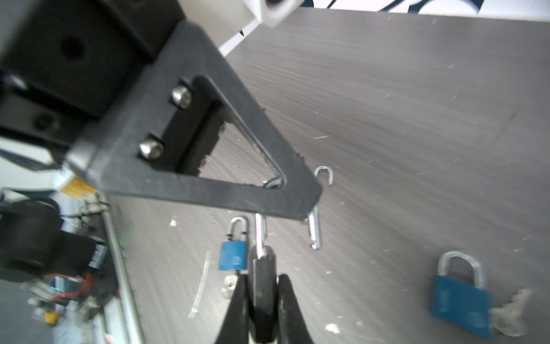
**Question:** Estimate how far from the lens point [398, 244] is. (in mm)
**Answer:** About 215 mm.

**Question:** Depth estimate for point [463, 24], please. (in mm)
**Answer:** About 336 mm.

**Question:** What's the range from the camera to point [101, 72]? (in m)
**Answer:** About 0.062 m.

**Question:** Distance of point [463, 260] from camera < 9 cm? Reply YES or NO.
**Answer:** NO.

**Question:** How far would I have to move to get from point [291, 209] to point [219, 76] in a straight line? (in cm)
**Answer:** About 5.4 cm.

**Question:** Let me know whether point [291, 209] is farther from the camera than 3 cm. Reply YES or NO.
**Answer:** YES.

